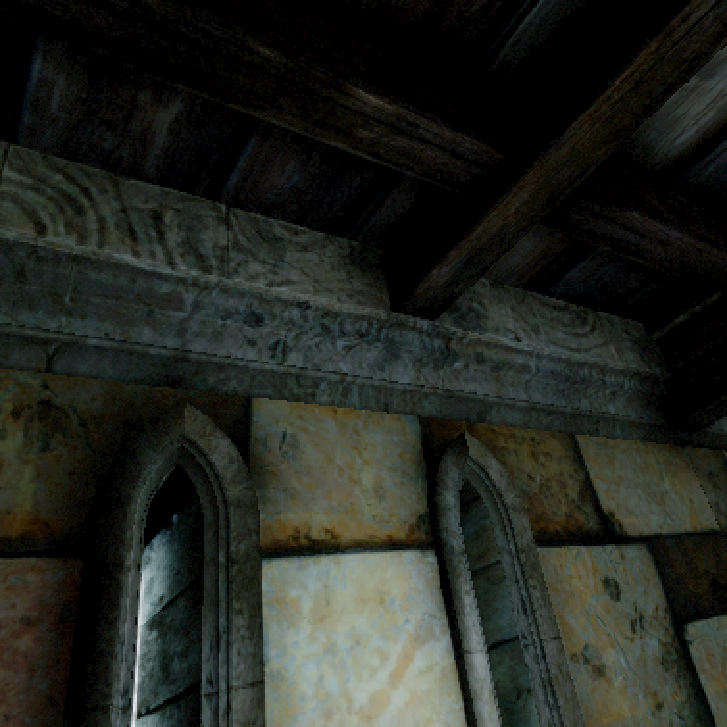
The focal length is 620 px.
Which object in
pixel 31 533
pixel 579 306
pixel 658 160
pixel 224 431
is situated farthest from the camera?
pixel 579 306

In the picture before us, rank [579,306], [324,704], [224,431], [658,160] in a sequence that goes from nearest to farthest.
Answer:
1. [324,704]
2. [224,431]
3. [658,160]
4. [579,306]

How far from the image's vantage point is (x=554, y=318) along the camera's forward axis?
8.51 feet

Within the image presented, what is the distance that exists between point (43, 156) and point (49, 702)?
130 cm

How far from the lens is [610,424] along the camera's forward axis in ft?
8.83

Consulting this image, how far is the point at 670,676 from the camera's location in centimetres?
214

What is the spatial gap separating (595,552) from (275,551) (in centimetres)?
124

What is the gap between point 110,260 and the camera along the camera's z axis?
1687mm

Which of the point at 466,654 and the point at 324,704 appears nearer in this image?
the point at 324,704

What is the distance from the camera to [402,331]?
2.16 metres

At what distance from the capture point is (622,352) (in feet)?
8.97

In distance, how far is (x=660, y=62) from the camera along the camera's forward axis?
4.33 ft

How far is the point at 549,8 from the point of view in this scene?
1.48 meters

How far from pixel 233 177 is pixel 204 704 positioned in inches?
53.9

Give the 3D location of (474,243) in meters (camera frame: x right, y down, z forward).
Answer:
(0.34, -0.37, 1.83)

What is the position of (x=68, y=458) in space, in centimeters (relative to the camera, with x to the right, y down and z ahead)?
(-68, 21, 156)

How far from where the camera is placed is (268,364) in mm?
1913

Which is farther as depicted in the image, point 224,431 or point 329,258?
point 329,258

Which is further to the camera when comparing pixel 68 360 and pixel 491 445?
pixel 491 445

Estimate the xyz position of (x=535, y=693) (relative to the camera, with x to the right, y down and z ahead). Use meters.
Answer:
(0.52, 0.96, 1.86)

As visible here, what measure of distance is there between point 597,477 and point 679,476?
23.7 inches

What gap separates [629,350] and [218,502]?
2.01m

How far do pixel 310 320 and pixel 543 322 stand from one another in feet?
3.54
